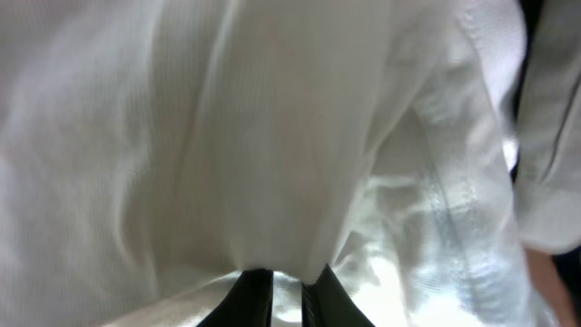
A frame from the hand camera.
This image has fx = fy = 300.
(1) How far away from the viewer does point (327,84) sit?
[a] 48 millimeters [b] 78 millimeters
Solution: [b]
(2) For this image, determine the depth of point (491,173).
[a] 28 millimeters [b] 41 millimeters [c] 60 millimeters [d] 87 millimeters
Solution: [d]
(3) Can you tell how far point (44,141) is from the camera?
[a] 145 millimeters [b] 77 millimeters
Solution: [b]
(4) Would you say point (393,196) lies more than 70 millimeters from where the camera is?
[a] Yes [b] No
Solution: [a]
(5) Does point (536,279) lie beyond 70 millimeters of the camera?
[a] No [b] Yes
Solution: [b]
(6) From the camera, how far is point (315,150)?
[a] 84 millimeters [b] 132 millimeters
Solution: [a]
(7) How far is point (327,84) away from point (26,161)?
[a] 41 millimeters [b] 169 millimeters [c] 83 millimeters [d] 20 millimeters
Solution: [c]
